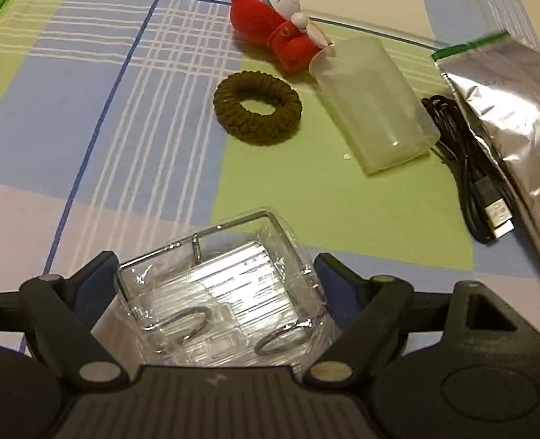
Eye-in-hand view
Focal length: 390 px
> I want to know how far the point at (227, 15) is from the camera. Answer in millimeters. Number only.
253
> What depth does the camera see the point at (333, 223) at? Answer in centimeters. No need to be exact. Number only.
20
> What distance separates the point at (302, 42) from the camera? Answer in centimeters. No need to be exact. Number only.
21
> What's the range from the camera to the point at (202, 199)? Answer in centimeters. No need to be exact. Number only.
20
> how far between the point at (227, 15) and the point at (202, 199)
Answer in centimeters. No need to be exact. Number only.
15
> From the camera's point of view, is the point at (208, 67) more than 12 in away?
No
